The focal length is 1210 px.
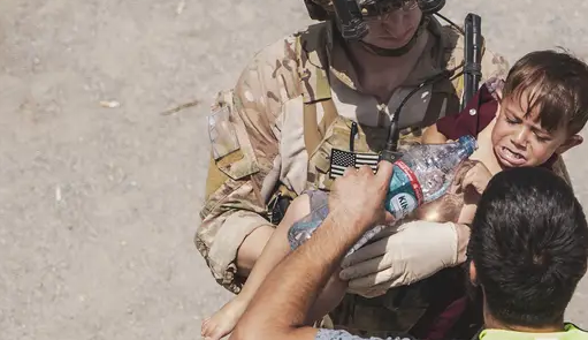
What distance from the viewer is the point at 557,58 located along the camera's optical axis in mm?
3225

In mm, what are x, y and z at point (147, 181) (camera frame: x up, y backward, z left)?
(-59, -6055, 705)

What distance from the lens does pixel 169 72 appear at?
21.6 ft

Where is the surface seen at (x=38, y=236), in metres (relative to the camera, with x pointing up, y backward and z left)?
(-0.31, -5.84, 1.18)

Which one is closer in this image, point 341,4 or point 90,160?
point 341,4

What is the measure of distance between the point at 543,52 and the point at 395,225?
693mm

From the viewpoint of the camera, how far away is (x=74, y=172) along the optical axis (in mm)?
6118

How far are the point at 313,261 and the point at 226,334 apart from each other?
0.55 meters

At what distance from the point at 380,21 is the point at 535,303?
3.36ft

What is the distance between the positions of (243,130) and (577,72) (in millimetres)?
958

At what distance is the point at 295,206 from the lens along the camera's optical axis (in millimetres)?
3113

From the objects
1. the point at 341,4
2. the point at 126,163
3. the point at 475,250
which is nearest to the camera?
the point at 475,250

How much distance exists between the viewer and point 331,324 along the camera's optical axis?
355 centimetres

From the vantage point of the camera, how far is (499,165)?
331 centimetres

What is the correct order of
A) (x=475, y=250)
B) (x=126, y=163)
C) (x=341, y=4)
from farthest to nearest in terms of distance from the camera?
(x=126, y=163) > (x=341, y=4) > (x=475, y=250)

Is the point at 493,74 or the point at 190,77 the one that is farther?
the point at 190,77

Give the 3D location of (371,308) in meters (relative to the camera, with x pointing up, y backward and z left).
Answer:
(-0.39, -3.40, -0.22)

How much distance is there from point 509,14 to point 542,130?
146 inches

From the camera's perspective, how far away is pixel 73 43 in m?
6.77

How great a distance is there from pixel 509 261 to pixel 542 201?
15cm

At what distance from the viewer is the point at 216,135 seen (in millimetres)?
3514

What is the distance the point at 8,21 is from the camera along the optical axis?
6.91 meters

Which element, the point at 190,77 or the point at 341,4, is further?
the point at 190,77
